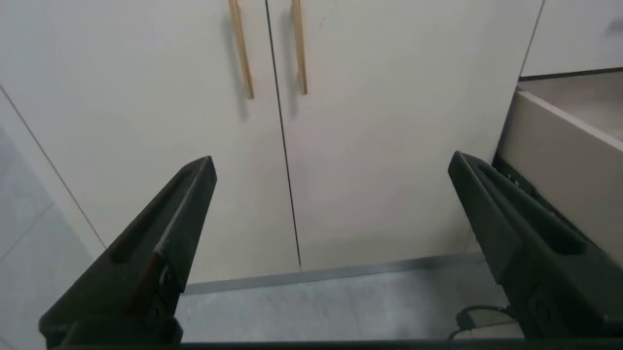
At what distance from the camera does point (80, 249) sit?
2.192 ft

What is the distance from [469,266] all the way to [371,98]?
2.060ft

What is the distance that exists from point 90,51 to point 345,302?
2.500 ft

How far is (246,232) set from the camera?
703 mm

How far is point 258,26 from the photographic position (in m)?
0.465

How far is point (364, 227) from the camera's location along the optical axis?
72.7cm

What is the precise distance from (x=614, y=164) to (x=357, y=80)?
370mm

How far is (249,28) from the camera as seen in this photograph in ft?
1.527

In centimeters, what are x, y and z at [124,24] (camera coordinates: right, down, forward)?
(-26.5, -22.2, 44.6)

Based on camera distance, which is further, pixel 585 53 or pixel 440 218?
pixel 440 218

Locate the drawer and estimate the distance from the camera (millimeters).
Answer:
[574, 125], 469 millimeters

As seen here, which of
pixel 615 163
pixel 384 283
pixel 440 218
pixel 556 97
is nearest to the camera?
pixel 615 163

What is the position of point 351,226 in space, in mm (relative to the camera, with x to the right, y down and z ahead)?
(93, 103, 720)

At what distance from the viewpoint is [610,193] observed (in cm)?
42.4

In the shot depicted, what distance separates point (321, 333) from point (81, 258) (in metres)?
0.568

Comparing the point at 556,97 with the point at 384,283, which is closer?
the point at 556,97

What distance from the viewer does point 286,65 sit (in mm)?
501

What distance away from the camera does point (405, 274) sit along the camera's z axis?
0.894 metres
